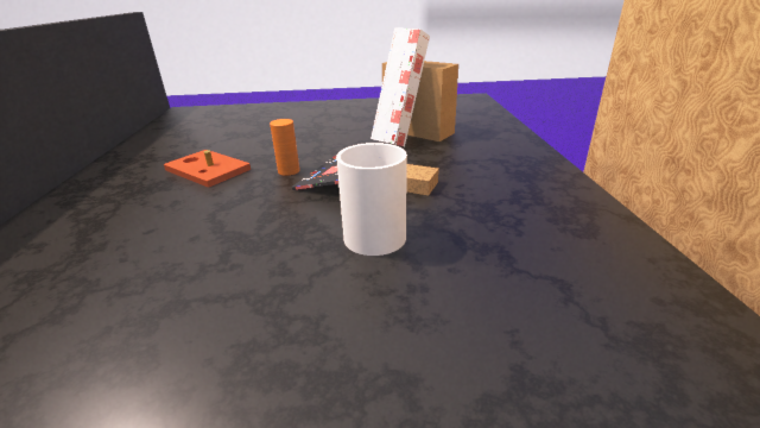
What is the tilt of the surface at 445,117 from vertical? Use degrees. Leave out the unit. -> 0
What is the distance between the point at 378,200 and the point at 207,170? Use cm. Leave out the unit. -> 32
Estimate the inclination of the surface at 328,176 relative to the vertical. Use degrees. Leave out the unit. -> 74
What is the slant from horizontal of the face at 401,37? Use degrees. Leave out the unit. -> 66
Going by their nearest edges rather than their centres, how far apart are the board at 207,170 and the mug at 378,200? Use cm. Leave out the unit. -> 23
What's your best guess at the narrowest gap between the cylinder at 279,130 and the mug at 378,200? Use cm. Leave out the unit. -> 16
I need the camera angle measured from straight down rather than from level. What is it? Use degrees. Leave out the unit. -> 60
